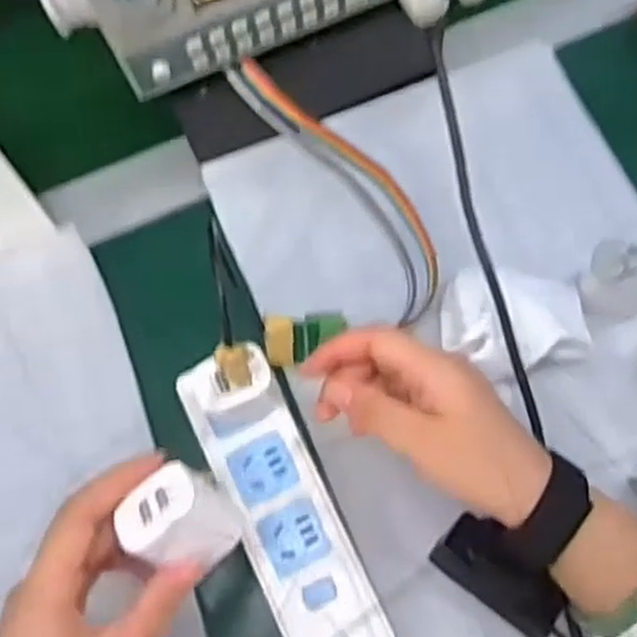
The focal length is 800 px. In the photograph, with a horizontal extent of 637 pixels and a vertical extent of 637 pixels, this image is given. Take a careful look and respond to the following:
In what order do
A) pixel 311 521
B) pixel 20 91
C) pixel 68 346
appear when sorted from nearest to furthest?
pixel 311 521 → pixel 68 346 → pixel 20 91

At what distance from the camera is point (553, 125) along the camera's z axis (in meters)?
0.542

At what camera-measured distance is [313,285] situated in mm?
525

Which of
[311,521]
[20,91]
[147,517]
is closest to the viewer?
[147,517]

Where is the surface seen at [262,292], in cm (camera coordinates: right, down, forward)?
(-3.6, -1.8, 53.1)

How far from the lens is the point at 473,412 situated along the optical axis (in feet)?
1.280

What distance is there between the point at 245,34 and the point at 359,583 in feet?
0.996

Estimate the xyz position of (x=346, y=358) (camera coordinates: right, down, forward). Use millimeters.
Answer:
(16, 21, 420)

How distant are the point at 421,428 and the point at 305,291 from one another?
16.6 cm

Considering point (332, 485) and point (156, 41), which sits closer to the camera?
point (156, 41)

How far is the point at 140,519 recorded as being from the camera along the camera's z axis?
37.6cm

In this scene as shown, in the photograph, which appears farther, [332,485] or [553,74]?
[553,74]

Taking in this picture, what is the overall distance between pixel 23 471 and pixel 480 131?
0.366 meters

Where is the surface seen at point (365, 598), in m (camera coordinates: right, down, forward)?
(0.027, 0.151, 0.437)

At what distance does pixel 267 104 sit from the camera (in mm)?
467

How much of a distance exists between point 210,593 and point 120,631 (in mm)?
102

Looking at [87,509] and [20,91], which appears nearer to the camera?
[87,509]

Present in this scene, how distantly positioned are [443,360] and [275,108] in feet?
0.598

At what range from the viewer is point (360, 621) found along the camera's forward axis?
43.4cm

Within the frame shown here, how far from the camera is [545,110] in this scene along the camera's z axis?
54.4 cm

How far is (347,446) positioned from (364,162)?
0.567ft

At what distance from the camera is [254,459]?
0.462 metres

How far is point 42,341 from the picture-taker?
0.516m
